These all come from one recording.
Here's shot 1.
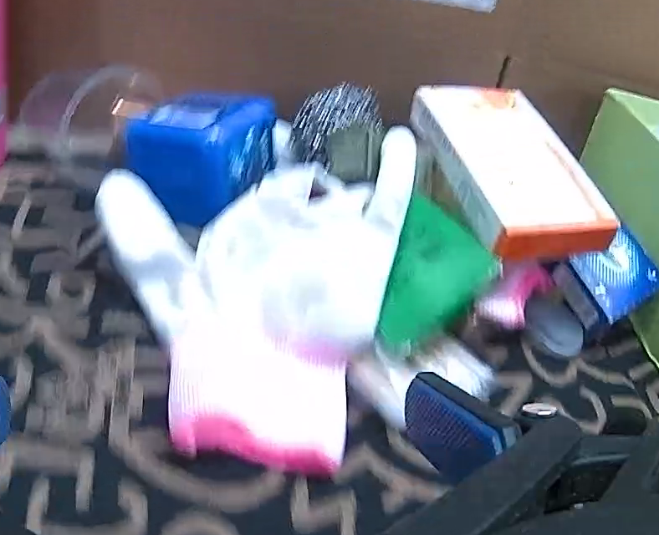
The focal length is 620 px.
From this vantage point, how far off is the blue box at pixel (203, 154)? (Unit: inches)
10.4 inches
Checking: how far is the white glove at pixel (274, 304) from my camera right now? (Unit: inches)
9.4 inches
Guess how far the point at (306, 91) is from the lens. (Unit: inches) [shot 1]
14.0 inches
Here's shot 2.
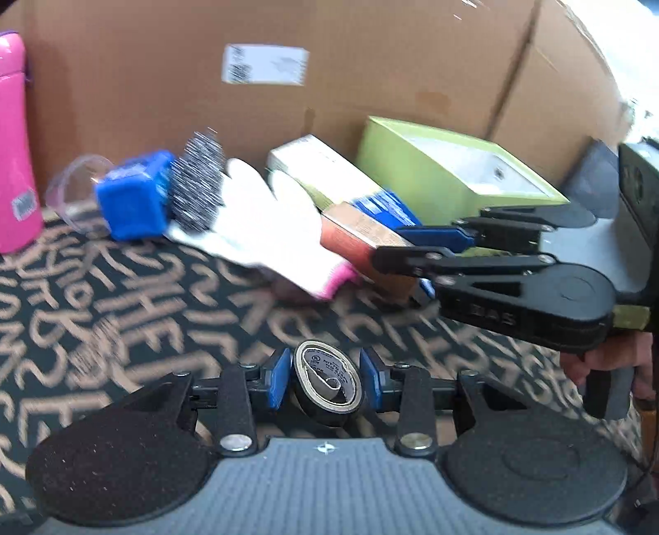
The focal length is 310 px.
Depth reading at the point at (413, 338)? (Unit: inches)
8.2 inches
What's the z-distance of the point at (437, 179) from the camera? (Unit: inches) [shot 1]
12.1 inches
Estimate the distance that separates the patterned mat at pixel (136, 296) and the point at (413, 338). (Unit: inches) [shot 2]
7.6 inches
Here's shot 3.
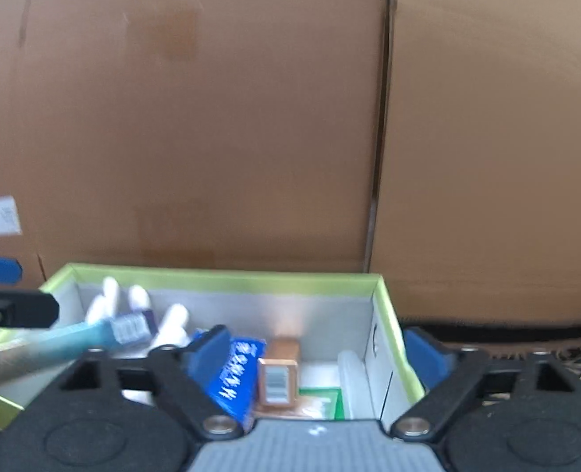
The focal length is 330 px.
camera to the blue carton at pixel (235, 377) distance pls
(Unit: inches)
7.7 inches
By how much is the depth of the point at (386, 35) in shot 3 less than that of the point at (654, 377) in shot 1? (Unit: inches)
3.8 inches
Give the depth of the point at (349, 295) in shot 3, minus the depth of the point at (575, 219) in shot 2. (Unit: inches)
4.1 inches
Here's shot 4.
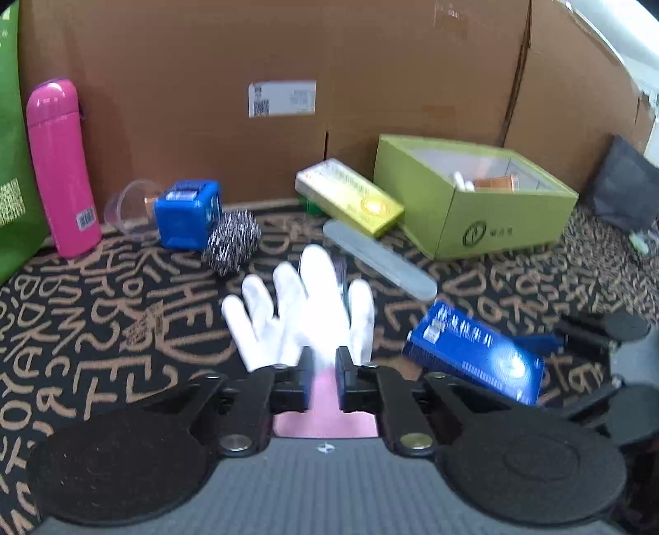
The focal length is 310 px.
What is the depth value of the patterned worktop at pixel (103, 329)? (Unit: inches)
7.7 inches
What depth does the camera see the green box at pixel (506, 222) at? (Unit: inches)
11.8 inches
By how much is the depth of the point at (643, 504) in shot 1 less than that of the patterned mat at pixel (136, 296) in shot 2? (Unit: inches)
4.2 inches
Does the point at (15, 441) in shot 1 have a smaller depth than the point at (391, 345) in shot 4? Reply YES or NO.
YES
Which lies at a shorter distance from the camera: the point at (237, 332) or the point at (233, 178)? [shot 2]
the point at (237, 332)
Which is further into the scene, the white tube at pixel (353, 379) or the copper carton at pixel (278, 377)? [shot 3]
the white tube
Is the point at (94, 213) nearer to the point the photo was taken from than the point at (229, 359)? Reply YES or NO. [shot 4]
NO
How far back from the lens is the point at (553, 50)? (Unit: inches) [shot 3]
6.9 inches
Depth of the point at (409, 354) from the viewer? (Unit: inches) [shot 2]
7.8 inches
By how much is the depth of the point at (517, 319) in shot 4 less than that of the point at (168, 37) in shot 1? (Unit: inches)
2.9 inches
